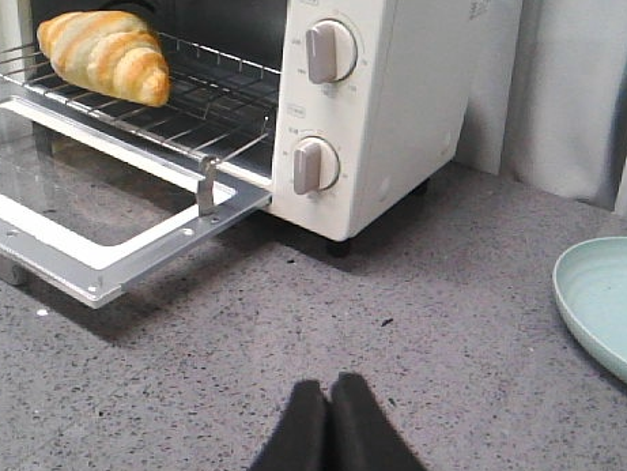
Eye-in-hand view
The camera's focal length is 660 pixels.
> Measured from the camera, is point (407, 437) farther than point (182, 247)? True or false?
False.
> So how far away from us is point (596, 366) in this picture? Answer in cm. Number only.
41.3
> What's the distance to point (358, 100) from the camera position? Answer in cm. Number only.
40.2
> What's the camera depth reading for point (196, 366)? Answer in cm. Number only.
37.1
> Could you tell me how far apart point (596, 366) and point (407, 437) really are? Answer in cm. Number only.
14.7
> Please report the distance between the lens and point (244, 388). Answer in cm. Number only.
36.1
